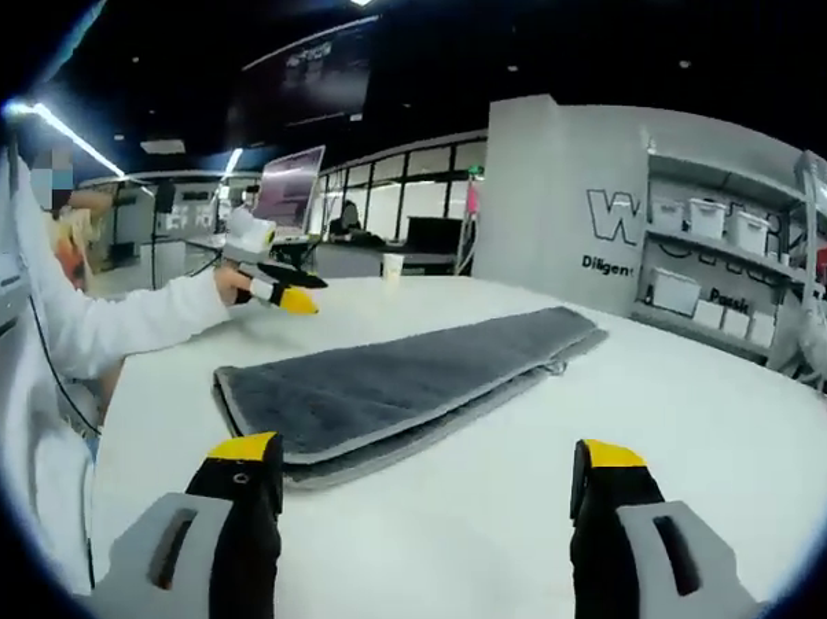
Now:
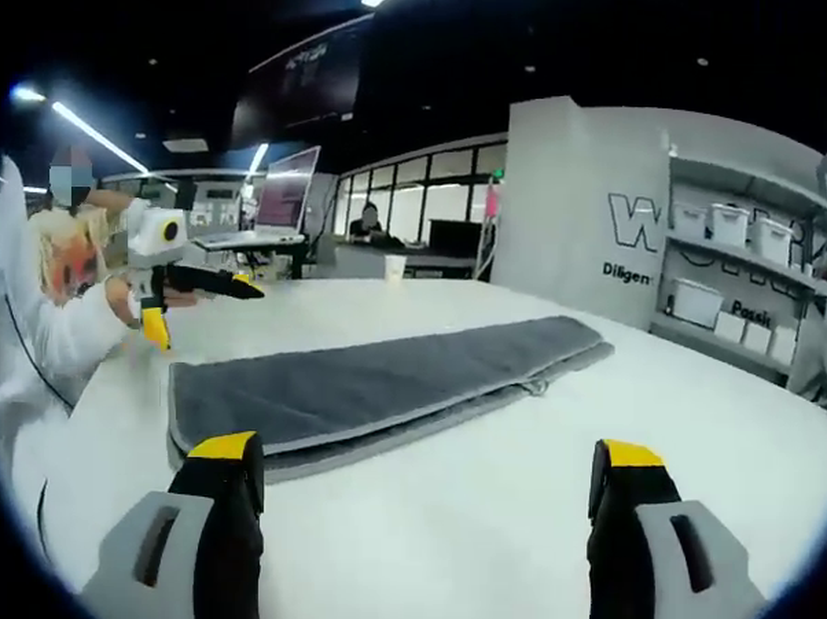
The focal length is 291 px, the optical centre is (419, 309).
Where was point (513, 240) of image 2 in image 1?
[493, 236]
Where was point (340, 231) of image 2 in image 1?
[315, 230]
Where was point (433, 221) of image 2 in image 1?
[411, 218]
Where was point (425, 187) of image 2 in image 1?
[402, 184]
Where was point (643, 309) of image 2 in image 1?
[623, 299]
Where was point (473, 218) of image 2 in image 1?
[451, 215]
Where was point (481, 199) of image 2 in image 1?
[459, 195]
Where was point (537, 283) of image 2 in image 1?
[518, 277]
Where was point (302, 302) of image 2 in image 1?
[317, 301]
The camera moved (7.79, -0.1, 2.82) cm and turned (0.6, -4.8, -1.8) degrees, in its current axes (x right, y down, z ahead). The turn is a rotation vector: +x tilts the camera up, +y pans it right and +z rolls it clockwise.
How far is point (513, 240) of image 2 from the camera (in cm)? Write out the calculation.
Match in image 1: (493, 236)
Lens distortion: small
Without the rotation = (493, 236) rotated by (-0.6, 4.8, 1.8) degrees = (522, 240)
Disparity in x = 522 - 513 = 9 px, too small to triangulate
Depth ≈ 274.7 cm
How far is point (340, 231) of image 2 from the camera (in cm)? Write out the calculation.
Match in image 1: (315, 230)
Lens distortion: small
Without the rotation = (315, 230) rotated by (-0.6, 4.8, 1.8) degrees = (344, 232)
Disparity in x = 344 - 340 = 4 px, too small to triangulate
Depth ≈ 613.7 cm
